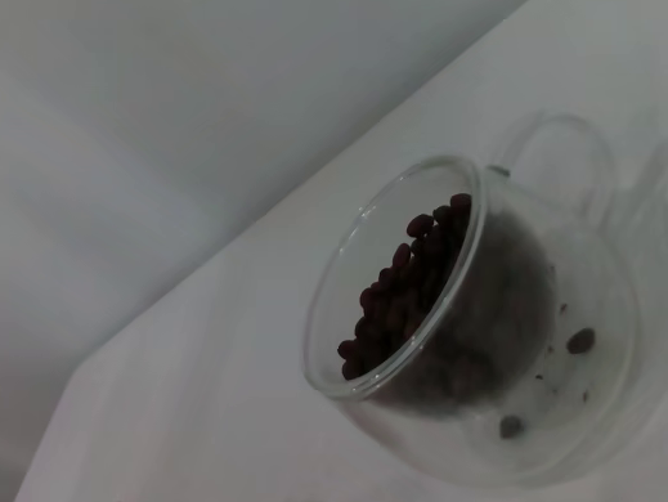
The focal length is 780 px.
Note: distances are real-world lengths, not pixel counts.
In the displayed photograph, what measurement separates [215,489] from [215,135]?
0.886 feet

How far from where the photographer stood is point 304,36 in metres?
0.513

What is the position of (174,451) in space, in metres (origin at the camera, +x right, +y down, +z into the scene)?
(-0.110, 0.138, 0.542)

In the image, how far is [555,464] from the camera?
0.250m

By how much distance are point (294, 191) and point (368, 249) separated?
0.336 meters

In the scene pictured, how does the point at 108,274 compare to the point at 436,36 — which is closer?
the point at 436,36

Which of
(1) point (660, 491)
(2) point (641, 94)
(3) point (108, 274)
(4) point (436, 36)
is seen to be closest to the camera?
(1) point (660, 491)

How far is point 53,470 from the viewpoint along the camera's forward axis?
79.8cm

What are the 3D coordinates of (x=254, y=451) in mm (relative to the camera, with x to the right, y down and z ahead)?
(-45, 112, 439)

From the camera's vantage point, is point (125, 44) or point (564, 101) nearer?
point (564, 101)

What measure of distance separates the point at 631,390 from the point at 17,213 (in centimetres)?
61.8

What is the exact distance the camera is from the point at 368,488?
1.083 feet

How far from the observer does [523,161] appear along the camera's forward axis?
1.179ft

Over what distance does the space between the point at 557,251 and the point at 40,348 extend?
801mm

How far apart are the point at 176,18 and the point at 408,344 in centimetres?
38.1

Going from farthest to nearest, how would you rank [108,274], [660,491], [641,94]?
[108,274] → [641,94] → [660,491]

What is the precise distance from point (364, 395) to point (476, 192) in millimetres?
65

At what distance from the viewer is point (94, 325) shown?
0.862m

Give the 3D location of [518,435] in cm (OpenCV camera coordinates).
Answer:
(6.2, 6.3, 26.4)

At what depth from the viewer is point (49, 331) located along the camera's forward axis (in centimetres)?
89.0

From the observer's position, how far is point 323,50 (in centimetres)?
52.0

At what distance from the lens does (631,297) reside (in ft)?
0.851

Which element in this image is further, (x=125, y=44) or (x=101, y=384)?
(x=101, y=384)
